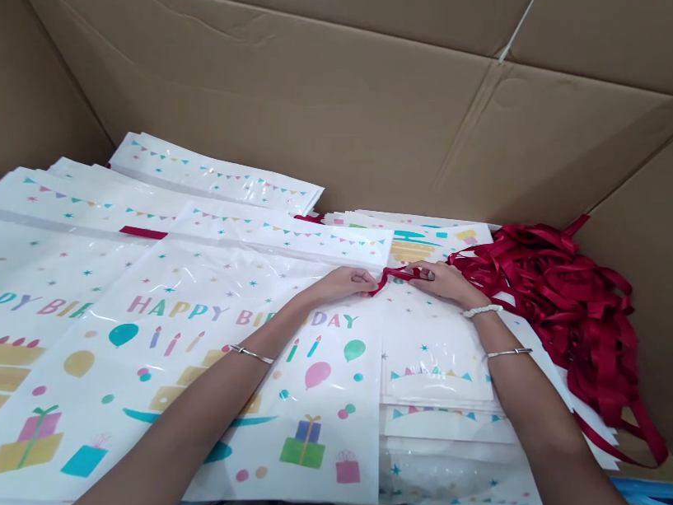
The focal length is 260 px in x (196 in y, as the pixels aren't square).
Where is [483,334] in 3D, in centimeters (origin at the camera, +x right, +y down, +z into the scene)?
(21.6, 16.0, 34.5)

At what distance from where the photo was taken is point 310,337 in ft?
1.152

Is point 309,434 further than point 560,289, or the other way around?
point 560,289

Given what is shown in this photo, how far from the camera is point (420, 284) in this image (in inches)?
17.70

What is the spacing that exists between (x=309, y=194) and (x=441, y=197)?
30.1 centimetres

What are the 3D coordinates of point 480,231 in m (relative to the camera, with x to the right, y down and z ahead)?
(0.359, -0.070, 0.605)

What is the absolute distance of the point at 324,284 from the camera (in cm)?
39.4

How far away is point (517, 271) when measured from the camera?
0.482 metres

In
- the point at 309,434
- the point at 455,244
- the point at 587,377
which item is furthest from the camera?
the point at 455,244

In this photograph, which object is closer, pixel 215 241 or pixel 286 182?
pixel 215 241

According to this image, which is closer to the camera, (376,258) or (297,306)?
(297,306)

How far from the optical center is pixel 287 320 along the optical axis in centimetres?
35.5

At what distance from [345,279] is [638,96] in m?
0.587

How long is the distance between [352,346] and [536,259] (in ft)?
1.493

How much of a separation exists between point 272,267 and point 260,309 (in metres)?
0.094

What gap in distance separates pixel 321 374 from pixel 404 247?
0.393 m

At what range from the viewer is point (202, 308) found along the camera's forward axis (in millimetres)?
412

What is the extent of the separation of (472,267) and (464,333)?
0.219 m

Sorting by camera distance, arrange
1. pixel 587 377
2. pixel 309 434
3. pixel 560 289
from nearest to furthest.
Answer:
1. pixel 309 434
2. pixel 587 377
3. pixel 560 289

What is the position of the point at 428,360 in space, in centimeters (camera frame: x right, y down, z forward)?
(12.3, 19.2, 31.9)

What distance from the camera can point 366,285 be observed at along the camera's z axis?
1.348 ft

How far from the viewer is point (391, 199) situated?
0.625 m

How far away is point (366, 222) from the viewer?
2.133ft
